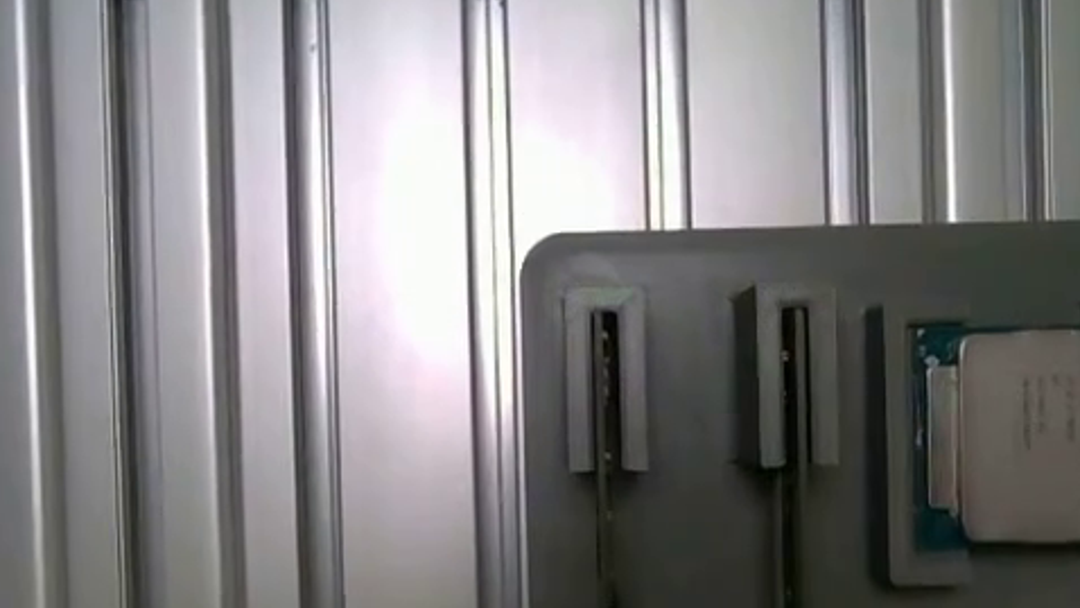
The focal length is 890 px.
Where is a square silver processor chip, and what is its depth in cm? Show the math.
Location: (1049, 401)
Edges: (1052, 331), (1052, 541)
Size in the image = 541 − 331 = 210 px
Real size ≈ 4.2 cm
Depth = focal length × real size ÷ size in the image = 890 × 4.2 ÷ 210 = 17.8 cm
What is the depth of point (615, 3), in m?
0.197
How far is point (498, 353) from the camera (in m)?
0.198
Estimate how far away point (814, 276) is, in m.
0.188
